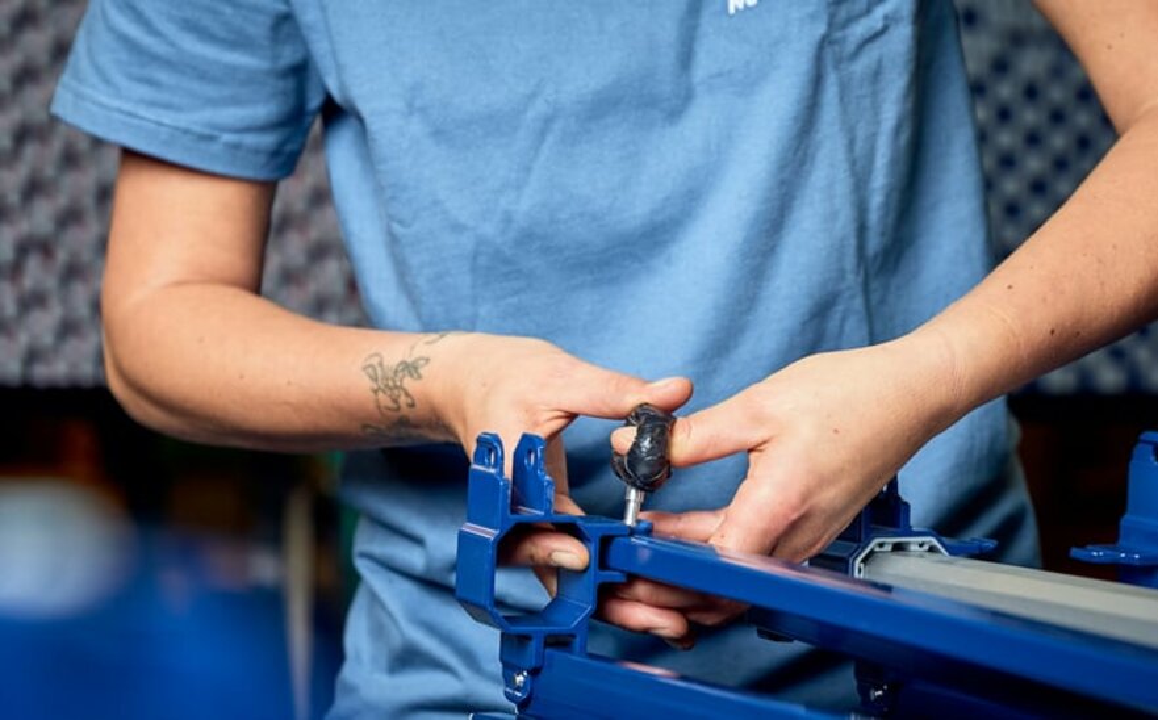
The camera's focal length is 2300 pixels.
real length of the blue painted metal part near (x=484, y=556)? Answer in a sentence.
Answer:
The estimated length of the blue painted metal part near (x=484, y=556) is 12.5 centimetres.
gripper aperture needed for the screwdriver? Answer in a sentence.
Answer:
To fit around the screwdriver, the fingers should spread 2.9 centimetres.
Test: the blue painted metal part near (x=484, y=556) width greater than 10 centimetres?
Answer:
nope
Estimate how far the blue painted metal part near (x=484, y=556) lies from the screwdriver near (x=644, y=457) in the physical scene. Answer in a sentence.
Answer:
Measured in 3D, the distance from the screwdriver near (x=644, y=457) to the blue painted metal part near (x=484, y=556) is 10.0 centimetres.
